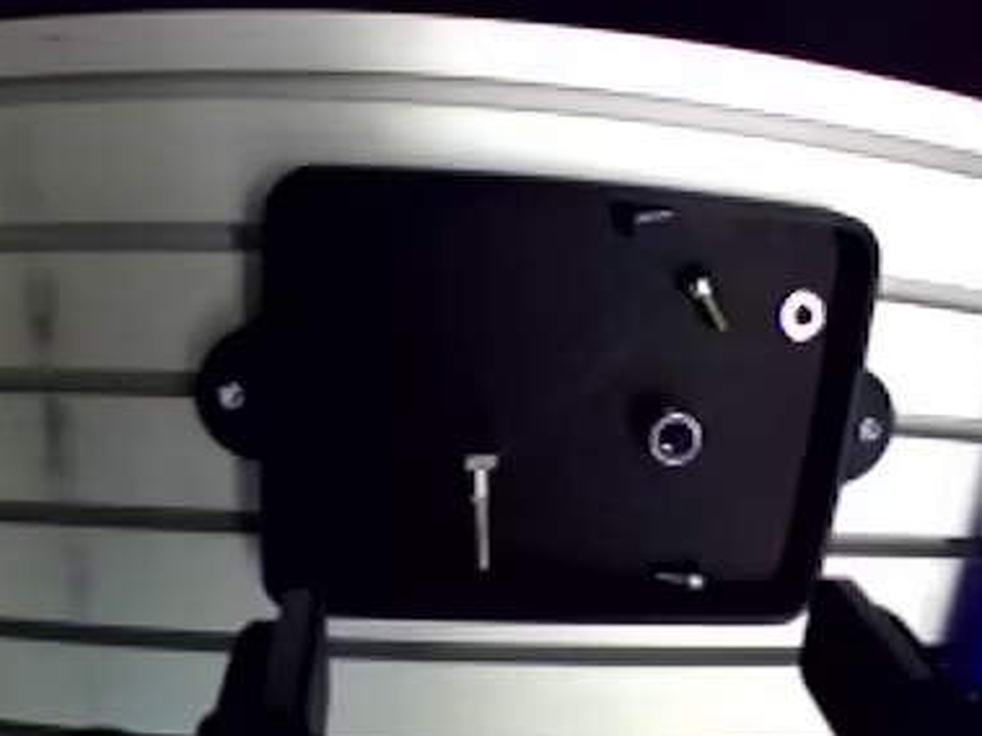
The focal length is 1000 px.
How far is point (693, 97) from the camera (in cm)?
28.9
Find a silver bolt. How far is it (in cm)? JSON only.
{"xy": [483, 511], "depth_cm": 33.0}
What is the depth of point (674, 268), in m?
0.309
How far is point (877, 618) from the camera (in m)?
0.146
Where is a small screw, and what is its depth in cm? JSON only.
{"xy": [700, 294], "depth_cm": 30.5}
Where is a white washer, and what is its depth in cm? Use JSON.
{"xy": [799, 314], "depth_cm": 31.5}
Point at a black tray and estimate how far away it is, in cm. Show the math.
Pixel: (418, 312)
Endpoints: (531, 622), (548, 179)
Span in the image = √((548 - 531)² + (622 - 179)²) = 443 px
Real span ≈ 15.1 cm
Distance from the camera = focal length · real span / span in the image = 1000 · 15.1 / 443 = 34.1 cm
